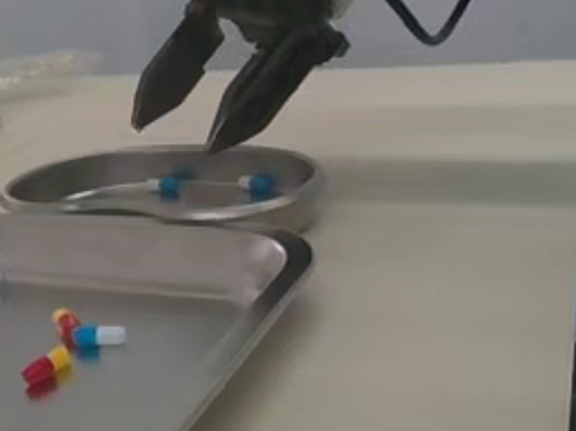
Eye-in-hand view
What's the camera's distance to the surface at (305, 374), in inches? 12.3 in
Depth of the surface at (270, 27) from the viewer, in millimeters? 441 mm
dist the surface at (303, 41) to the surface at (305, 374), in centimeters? 19.3 cm
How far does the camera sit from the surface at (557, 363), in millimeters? 311 mm
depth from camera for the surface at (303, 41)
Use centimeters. 44.2 cm
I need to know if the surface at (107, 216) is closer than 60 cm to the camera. yes
